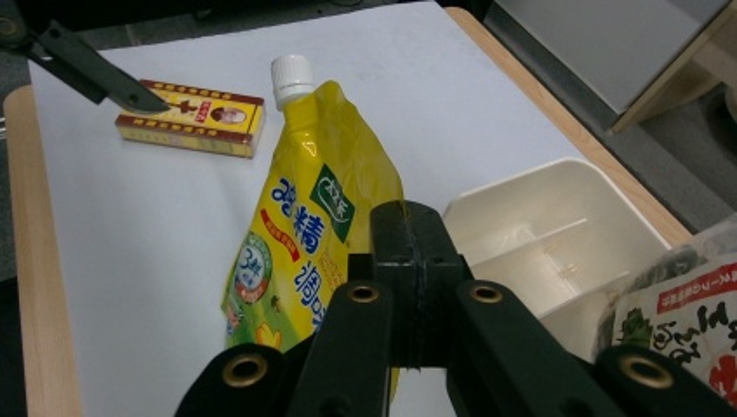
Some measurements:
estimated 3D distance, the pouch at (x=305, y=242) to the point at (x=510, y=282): 8 inches
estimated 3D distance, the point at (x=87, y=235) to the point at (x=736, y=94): 78 inches
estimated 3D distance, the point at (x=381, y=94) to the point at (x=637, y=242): 11 inches
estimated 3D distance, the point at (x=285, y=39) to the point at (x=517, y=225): 13 inches
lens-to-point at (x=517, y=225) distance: 13 inches
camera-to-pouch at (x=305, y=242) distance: 7 inches
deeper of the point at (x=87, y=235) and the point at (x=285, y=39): The point at (x=285, y=39)
